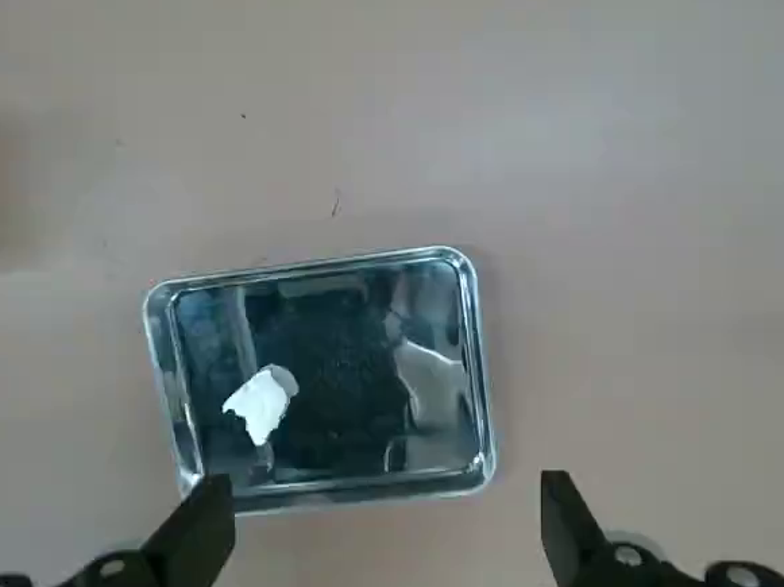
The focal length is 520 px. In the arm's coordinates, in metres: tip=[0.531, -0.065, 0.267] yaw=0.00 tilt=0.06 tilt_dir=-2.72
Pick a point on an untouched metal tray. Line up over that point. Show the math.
Untouched metal tray: at (374, 333)
Going straight down, the gripper lands at: (427, 316)
Gap right in the image: about -0.043 m
Gap up in the image: about -0.015 m
Image right, in the arm's axes = (cos(yaw), sin(yaw)) = (cos(0.00), sin(0.00)) = (1.000, 0.000)
Image up, in the arm's axes = (-sin(yaw), cos(yaw)) = (0.000, 1.000)
Move = gap right * image right + gap up * image up = -0.043 * (1.000, 0.000) + (-0.015) * (0.000, 1.000) = (-0.043, -0.015) m
New position = tip + move = (0.531, -0.065) + (-0.043, -0.015) = (0.488, -0.080) m
Length of the move = sqrt((-0.043)^2 + (-0.015)^2) = 0.046 m
Lined up already (within 0.02 m)? 0.046 >= 0.02, so no
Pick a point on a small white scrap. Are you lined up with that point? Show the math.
Small white scrap: at (261, 401)
Going straight down, the gripper lands at: (427, 316)
Gap right in the image: about -0.137 m
Gap up in the image: about -0.072 m
Image right, in the arm's axes = (cos(yaw), sin(yaw)) = (cos(0.00), sin(0.00)) = (1.000, 0.000)
Image up, in the arm's axes = (-sin(yaw), cos(yaw)) = (0.000, 1.000)
Move = gap right * image right + gap up * image up = -0.137 * (1.000, 0.000) + (-0.072) * (0.000, 1.000) = (-0.137, -0.072) m
New position = tip + move = (0.531, -0.065) + (-0.137, -0.072) = (0.394, -0.137) m
Length of the move = sqrt((-0.137)^2 + (-0.072)^2) = 0.155 m
Lined up (within 0.02 m)? 0.155 >= 0.02, so no
